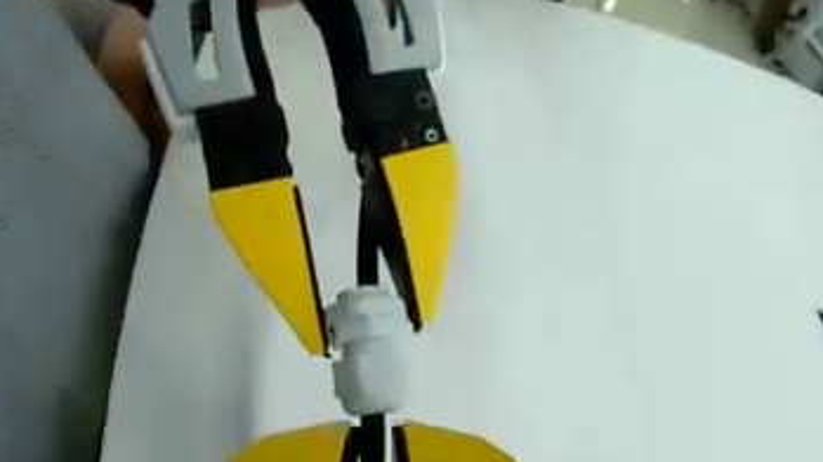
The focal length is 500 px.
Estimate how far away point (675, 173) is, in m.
0.380
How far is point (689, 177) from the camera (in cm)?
38.1
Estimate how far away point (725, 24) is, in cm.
270.3
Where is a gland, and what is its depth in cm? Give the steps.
Location: (364, 345)
Opposite edges: (330, 353), (408, 348)
Span in pixels = sqrt((408 - 330)^2 + (353 - 348)^2) = 78 px
Actual span: about 2.0 cm
Depth = focal length * actual span / span in pixels = 500 * 2.0 / 78 = 12.8 cm
